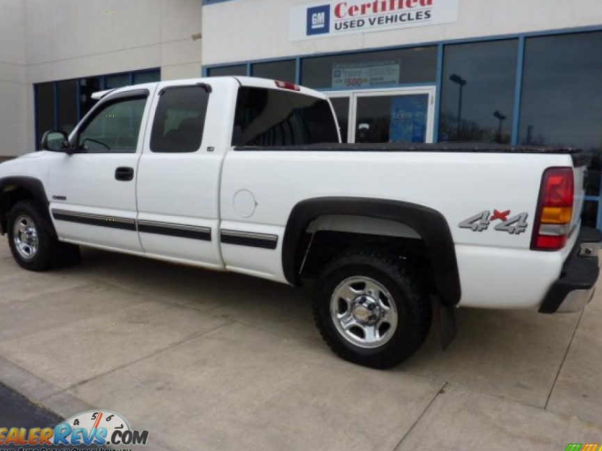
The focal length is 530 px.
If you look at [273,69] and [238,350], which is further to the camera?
[273,69]

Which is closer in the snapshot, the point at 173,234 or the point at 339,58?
the point at 173,234

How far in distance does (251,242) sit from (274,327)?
85cm

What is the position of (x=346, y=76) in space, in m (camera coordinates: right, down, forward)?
(0.80, -2.65, 9.43)

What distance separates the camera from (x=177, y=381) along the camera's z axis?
3.30m

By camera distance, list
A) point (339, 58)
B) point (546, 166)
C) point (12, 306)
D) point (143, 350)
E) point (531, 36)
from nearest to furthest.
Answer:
1. point (546, 166)
2. point (143, 350)
3. point (12, 306)
4. point (531, 36)
5. point (339, 58)

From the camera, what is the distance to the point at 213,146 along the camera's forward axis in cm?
404

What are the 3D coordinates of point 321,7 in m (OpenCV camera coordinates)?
(0.37, -3.90, 9.45)

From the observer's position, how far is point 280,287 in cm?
548

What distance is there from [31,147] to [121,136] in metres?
15.3

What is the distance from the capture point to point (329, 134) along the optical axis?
5197mm

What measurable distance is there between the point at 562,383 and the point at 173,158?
3.24 m

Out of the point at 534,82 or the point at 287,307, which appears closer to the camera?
the point at 287,307

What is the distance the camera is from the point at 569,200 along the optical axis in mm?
2839

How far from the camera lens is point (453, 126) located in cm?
839

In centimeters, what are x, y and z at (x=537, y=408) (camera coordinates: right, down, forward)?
(138, 107, 309)

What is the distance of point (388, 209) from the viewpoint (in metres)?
3.20

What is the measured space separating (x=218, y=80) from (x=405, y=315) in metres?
2.38

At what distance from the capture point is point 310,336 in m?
4.12

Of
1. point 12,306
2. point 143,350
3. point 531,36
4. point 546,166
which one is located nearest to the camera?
point 546,166

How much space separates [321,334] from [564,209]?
174 cm

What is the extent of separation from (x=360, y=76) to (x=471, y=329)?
6032mm

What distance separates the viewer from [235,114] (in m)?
4.12
